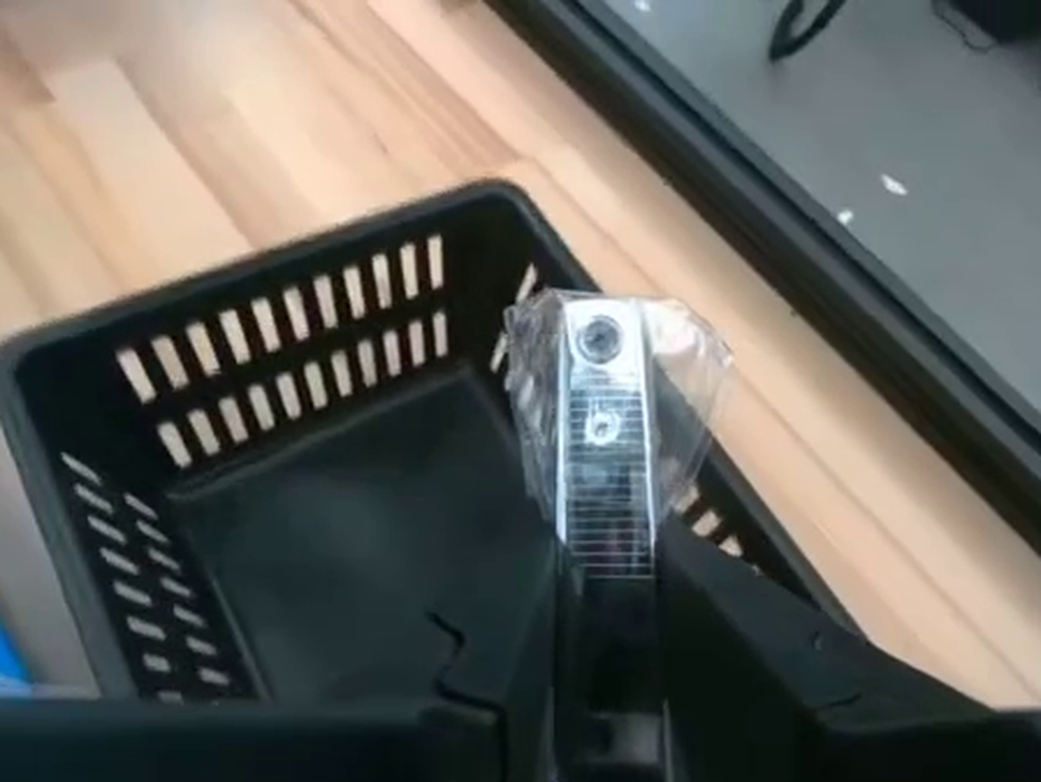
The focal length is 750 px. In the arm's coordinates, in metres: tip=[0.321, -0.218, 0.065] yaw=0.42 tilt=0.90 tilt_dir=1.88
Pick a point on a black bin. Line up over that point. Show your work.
Black bin: at (274, 558)
Where the gripper would land: (617, 550)
Gap right in the image ≈ -0.065 m
Gap up in the image ≈ 0.022 m
Image right, in the arm's axes = (cos(yaw), sin(yaw)) = (cos(0.42), sin(0.42)) = (0.913, 0.408)
Image up, in the arm's axes = (-sin(yaw), cos(yaw)) = (-0.408, 0.913)
Move = gap right × image right + gap up × image up = -0.065 × (0.913, 0.408) + 0.022 × (-0.408, 0.913) = (-0.068, -0.006) m
Goal = tip + move = (0.321, -0.218) + (-0.068, -0.006) = (0.253, -0.224) m
Distance to move = √((-0.068)² + (-0.006)²) = 0.068 m
Lined up already (within 0.02 m)? 0.068 ≥ 0.02, so no
